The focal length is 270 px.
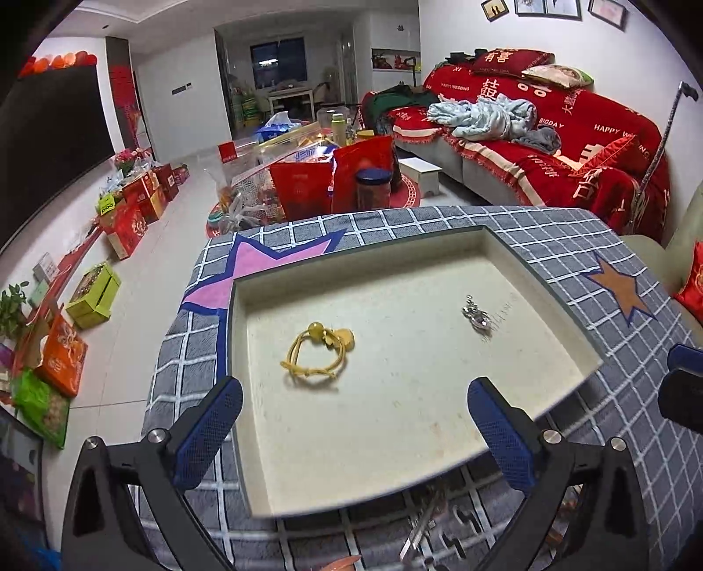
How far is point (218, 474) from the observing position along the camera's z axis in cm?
15.1

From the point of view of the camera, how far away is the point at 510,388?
0.184 meters

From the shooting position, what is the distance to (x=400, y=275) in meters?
0.283

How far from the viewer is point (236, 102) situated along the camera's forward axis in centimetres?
386.8

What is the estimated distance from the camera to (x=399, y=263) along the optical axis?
0.942ft

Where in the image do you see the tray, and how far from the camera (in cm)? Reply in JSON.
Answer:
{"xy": [516, 262], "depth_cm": 25.6}

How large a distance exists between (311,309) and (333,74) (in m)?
6.065

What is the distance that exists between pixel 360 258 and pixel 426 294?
0.076m

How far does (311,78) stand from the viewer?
410.2 centimetres

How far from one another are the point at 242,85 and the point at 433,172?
4.954 m

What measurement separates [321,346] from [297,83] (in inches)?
236.80

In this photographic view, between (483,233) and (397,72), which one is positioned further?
(397,72)

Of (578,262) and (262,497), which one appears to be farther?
(578,262)

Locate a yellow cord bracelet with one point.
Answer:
(314, 354)

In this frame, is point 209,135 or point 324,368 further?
point 209,135

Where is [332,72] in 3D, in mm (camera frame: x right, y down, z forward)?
(-458, -4688, 4084)

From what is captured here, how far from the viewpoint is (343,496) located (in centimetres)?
14.3

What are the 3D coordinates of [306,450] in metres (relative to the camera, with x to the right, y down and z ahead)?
(-0.033, 0.104, 0.166)

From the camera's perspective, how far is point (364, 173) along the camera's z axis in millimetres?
652
